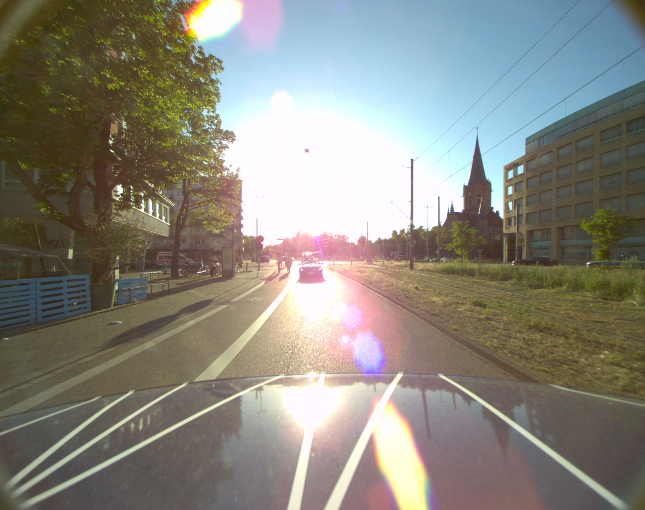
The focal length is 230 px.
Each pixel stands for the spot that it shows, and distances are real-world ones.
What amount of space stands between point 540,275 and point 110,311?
1646 centimetres

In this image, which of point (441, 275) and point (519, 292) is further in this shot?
point (441, 275)

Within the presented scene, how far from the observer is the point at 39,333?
4913mm

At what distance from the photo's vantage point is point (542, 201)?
142ft

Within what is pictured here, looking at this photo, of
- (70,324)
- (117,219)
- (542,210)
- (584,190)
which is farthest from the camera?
(542,210)

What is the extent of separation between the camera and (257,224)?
197 ft

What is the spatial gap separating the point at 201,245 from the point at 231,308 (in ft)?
175

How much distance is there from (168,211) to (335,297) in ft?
90.8

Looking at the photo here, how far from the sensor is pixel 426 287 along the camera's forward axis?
10.2m

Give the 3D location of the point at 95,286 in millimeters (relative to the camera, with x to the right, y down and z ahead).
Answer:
(-6571, 902, 6616)

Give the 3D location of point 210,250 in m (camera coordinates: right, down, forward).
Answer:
(-28.67, -1.15, 58.72)

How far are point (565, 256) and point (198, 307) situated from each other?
186 ft

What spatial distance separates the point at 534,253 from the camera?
4537 cm

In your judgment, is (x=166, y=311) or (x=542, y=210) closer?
(x=166, y=311)

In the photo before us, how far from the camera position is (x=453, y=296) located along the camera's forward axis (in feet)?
27.8

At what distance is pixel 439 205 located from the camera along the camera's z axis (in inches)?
1465

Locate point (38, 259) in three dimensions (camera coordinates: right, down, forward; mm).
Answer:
(-7056, 120, 5687)

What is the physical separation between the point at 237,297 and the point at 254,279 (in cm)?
669

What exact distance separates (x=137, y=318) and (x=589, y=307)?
516 inches

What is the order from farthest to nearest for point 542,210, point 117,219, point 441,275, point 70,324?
1. point 542,210
2. point 441,275
3. point 117,219
4. point 70,324

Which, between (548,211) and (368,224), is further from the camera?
(548,211)

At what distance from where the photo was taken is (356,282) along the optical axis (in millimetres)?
12977

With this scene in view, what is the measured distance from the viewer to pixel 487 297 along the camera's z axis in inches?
330
